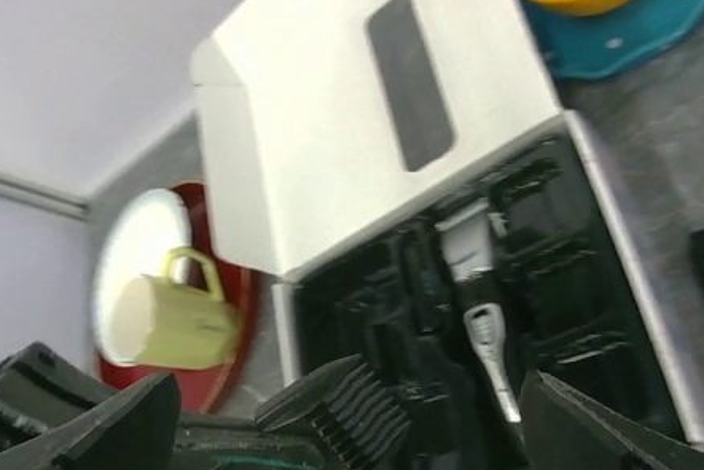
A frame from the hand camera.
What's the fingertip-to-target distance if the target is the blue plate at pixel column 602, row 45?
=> 38.0 cm
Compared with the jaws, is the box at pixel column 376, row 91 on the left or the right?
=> right
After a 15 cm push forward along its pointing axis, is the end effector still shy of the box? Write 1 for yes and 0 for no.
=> 1
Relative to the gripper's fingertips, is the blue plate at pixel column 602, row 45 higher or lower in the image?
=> higher
